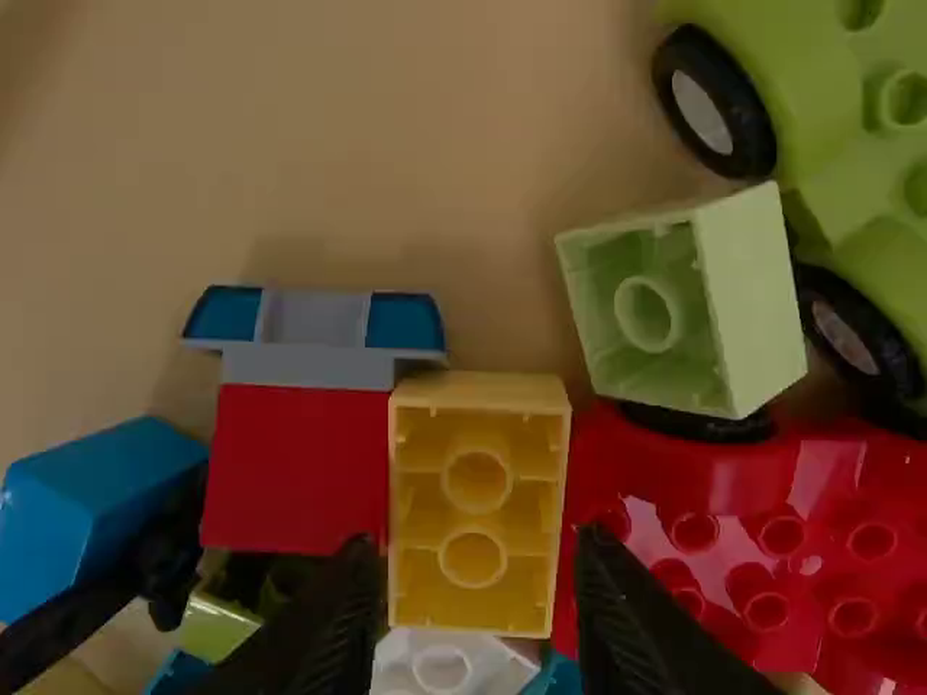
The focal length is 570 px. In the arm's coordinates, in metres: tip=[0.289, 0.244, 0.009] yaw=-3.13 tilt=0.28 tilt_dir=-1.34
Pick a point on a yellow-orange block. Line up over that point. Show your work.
Yellow-orange block: pixel (478, 469)
Where the gripper would land: (481, 537)
Gap right in the image ≈ 0.000 m
Gap up in the image ≈ 0.011 m
Image right, in the arm's axes = (cos(yaw), sin(yaw)) = (cos(-3.13), sin(-3.13)) = (-1.000, -0.012)
Image up, in the arm's axes = (-sin(yaw), cos(yaw)) = (0.012, -1.000)
Move = gap right × image right + gap up × image up = 0.000 × (-1.000, -0.012) + 0.011 × (0.012, -1.000) = (0.000, -0.011) m
Goal = tip + move = (0.289, 0.244) + (0.000, -0.011) = (0.289, 0.233) m
Length of the move = √(0.000² + (-0.011)²) = 0.011 m
Lined up before the move (within 0.02 m)? 0.011 < 0.02, so yes
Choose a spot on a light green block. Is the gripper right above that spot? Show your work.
Light green block: pixel (688, 304)
Where the gripper would land: (481, 537)
Gap right in the image ≈ 0.032 m
Gap up in the image ≈ 0.043 m
Image right, in the arm's axes = (cos(yaw), sin(yaw)) = (cos(-3.13), sin(-3.13)) = (-1.000, -0.012)
Image up, in the arm's axes = (-sin(yaw), cos(yaw)) = (0.012, -1.000)
Move = gap right × image right + gap up × image up = 0.032 × (-1.000, -0.012) + 0.043 × (0.012, -1.000) = (-0.031, -0.043) m
Goal = tip + move = (0.289, 0.244) + (-0.031, -0.043) = (0.258, 0.201) m
Length of the move = √((-0.031)² + (-0.043)²) = 0.053 m
Lined up (within 0.02 m)? 0.053 ≥ 0.02, so no
